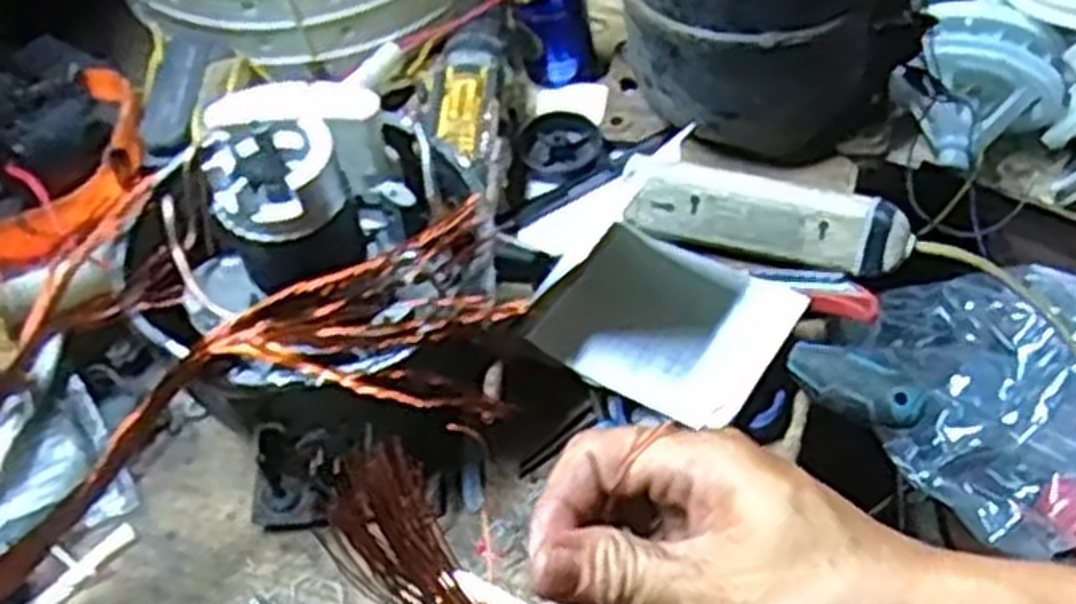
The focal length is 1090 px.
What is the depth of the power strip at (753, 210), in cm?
66.6
